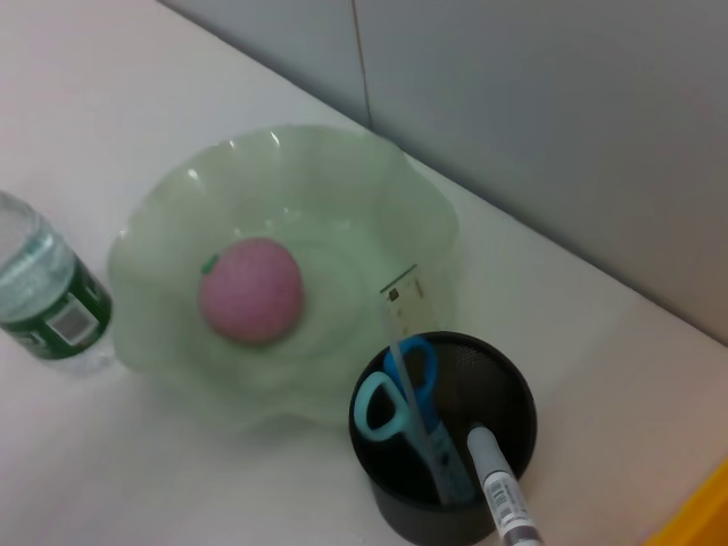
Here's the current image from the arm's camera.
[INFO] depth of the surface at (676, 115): 13.3 inches.
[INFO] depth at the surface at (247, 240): 16.8 inches.
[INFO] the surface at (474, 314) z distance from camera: 17.6 inches.
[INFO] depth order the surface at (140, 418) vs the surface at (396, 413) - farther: The surface at (140, 418).
